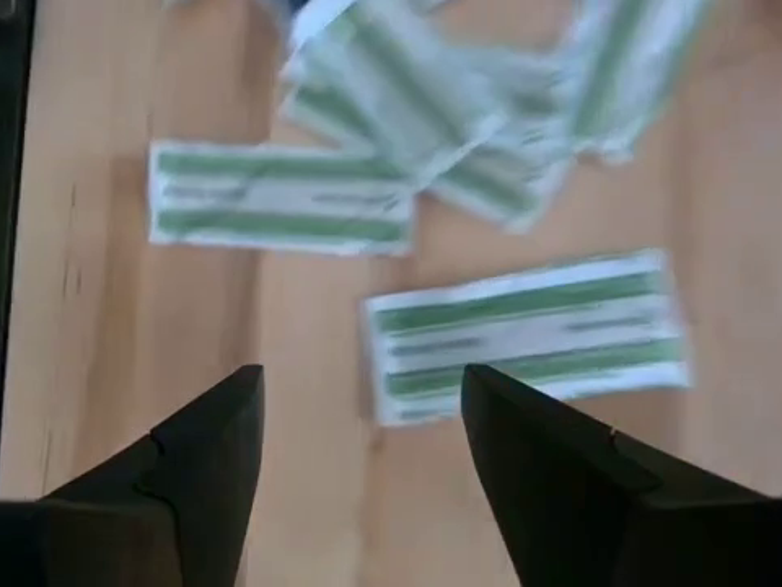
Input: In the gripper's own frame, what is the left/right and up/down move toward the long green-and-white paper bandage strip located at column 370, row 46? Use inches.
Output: Move the gripper 0.2 in right and 2.8 in up.
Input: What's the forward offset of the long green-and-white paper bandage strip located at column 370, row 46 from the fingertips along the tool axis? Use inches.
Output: 3.6 in along the approach axis.
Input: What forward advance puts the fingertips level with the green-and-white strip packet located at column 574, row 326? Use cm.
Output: Around 4.7 cm forward.
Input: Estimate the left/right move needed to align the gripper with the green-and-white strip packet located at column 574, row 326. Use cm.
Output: Roughly 6.6 cm right.
